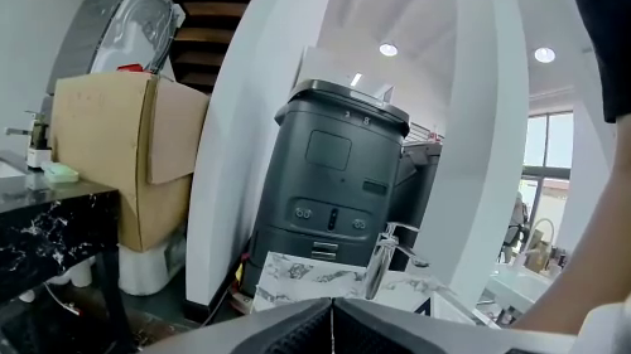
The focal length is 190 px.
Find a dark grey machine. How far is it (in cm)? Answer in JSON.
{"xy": [338, 184], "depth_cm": 70.9}
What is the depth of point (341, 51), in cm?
417.1
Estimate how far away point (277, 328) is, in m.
0.073
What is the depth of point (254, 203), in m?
1.183
